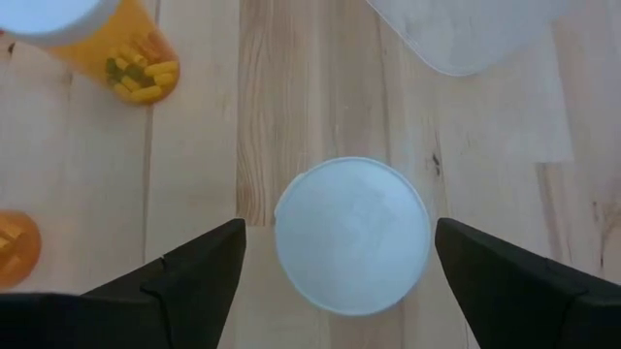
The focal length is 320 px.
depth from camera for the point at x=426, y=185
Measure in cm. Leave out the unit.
16.0
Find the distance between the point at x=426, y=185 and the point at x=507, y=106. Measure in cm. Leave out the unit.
6.4
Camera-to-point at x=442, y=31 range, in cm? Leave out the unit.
17.4
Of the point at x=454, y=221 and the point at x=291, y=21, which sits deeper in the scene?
point at x=291, y=21
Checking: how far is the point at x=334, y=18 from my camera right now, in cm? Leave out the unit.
17.4
